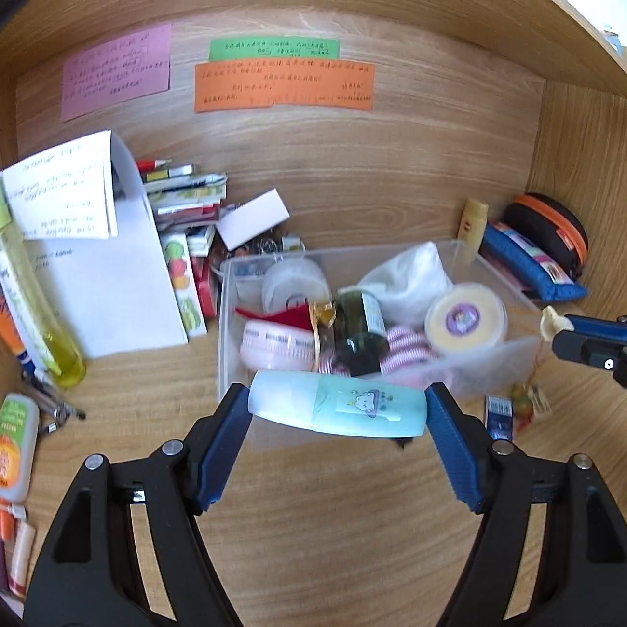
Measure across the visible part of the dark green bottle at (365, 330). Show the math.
Real size ≈ 3.7 cm
Edge pixels: (334, 337), (384, 327)
Size in pixels = sqrt((384 - 334)^2 + (337 - 327)^2) = 51 px
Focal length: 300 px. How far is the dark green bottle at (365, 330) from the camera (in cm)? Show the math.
Depth = focal length * real size / size in pixels = 300 * 3.7 / 51 = 21.8 cm
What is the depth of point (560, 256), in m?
0.336
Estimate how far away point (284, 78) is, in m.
0.251
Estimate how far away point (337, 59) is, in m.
0.249
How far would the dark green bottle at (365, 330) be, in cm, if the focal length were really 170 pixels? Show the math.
Depth = focal length * real size / size in pixels = 170 * 3.7 / 51 = 12.3 cm
